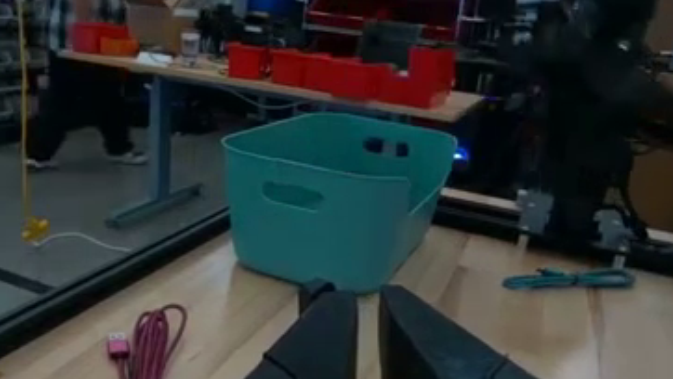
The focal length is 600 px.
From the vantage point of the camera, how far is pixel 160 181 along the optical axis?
3.175m

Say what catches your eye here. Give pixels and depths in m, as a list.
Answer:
- bin (337, 199): 0.509 m

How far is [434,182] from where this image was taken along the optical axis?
0.730 meters

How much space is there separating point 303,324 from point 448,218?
2.301 feet

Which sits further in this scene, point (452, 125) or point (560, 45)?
point (452, 125)

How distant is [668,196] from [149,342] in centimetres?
216.1

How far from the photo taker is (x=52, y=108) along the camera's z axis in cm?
339.3

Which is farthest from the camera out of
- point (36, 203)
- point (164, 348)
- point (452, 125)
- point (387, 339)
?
point (36, 203)

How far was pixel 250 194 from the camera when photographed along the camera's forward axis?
21.42 inches

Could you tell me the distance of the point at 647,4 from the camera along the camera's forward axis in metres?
0.493

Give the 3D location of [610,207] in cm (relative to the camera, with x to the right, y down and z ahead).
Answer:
(32.3, 2.1, 71.5)

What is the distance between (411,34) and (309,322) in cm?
358.8

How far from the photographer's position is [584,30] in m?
0.523

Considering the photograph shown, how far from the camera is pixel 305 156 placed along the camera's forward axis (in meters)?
0.722

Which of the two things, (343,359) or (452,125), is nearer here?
(343,359)

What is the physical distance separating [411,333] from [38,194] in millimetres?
3448

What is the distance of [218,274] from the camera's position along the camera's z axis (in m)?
0.566

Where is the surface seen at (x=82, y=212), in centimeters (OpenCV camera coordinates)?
(-126.3, 11.7, 295.5)
